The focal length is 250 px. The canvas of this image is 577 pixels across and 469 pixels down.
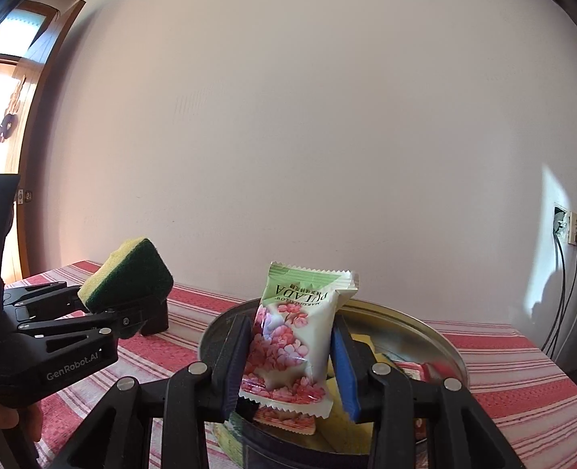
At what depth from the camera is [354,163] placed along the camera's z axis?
0.422m

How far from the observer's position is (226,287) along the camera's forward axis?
49.7cm

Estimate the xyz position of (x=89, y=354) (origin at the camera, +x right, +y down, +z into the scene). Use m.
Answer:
(-0.095, 0.054, 0.079)

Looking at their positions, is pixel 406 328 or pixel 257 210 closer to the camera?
pixel 406 328

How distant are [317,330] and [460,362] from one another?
0.204m

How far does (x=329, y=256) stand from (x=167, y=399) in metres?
0.410

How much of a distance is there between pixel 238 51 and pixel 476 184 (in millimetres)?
560

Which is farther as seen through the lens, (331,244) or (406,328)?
(331,244)

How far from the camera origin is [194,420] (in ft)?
0.163

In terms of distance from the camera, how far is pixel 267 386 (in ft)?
0.319

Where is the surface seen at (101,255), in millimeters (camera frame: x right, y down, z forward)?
(-537, 46, 566)

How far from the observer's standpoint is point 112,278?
130mm

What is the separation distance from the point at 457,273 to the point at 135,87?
0.879m

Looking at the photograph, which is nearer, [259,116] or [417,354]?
[417,354]

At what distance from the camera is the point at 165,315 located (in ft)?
0.988

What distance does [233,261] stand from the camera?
486 millimetres

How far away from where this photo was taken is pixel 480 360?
0.266 meters

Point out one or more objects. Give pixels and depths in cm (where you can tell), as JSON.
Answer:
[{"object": "wooden door", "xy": [23, 149]}, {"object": "round tin", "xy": [441, 342], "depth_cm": 23.6}, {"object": "marshmallow packet", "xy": [296, 334], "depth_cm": 10.3}]
